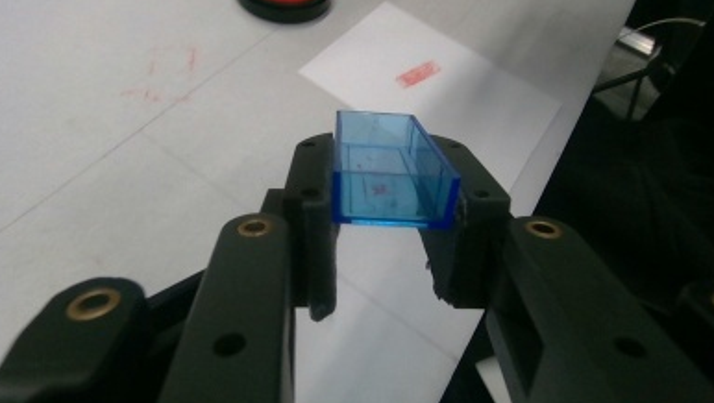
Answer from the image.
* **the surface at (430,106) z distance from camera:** 257 mm
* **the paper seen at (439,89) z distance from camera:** 266 mm
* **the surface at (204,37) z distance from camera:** 255 mm
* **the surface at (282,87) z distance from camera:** 245 mm
